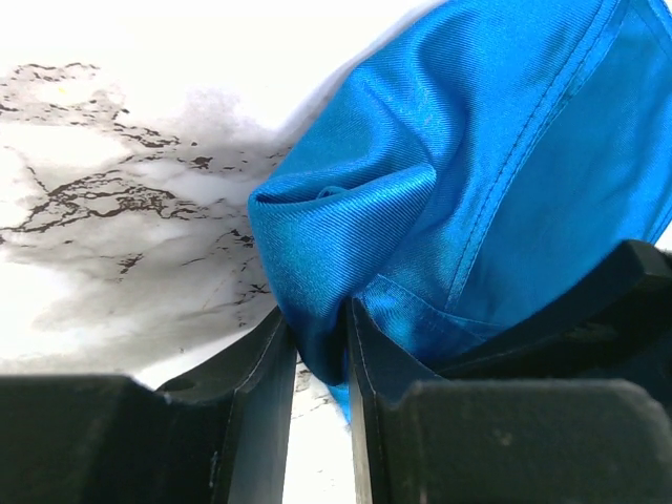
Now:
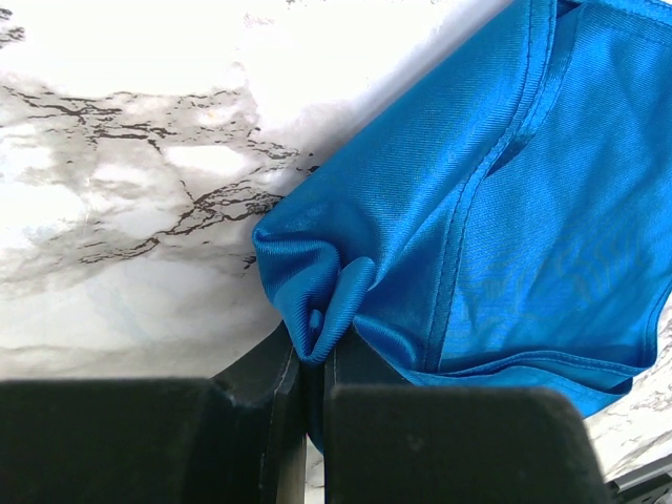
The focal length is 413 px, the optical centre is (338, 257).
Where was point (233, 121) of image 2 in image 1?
[93, 100]
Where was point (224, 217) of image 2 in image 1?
[90, 213]
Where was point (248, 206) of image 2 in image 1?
[120, 200]
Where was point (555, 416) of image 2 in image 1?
on the gripper
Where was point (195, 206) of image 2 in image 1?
[51, 198]
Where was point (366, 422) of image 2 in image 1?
on the gripper
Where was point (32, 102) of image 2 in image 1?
out of view
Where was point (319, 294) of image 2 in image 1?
moved
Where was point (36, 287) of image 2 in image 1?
out of view
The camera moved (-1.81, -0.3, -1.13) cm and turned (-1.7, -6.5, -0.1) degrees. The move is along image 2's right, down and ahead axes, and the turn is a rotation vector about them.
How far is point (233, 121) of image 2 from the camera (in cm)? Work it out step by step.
Same point in image 1: (93, 100)
Lens distortion: small
Without the rotation = (93, 100) rotated by (1.7, 6.5, 0.1) degrees = (151, 95)
Shift in x = 151 - 233 = -82 px
Pixels from centre = 151 - 338 = -187 px
Depth = (focal length * move right - pixels from centre * move ahead) / shift = (413 * (-1.81) - (-187) * (-1.13)) / (-82) = (-747.53 - 211.31) / (-82) = -958.84 / (-82) = 11.7 cm
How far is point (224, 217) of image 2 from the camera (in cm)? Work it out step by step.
Same point in image 1: (90, 213)
Lens distortion: small
Without the rotation = (90, 213) rotated by (1.7, 6.5, 0.1) degrees = (149, 203)
Shift in x = 149 - 224 = -75 px
Pixels from centre = 149 - 338 = -189 px
Depth = (focal length * move right - pixels from centre * move ahead) / shift = (413 * (-1.81) - (-189) * (-1.13)) / (-75) = (-747.53 - 213.57) / (-75) = -961.1 / (-75) = 12.8 cm
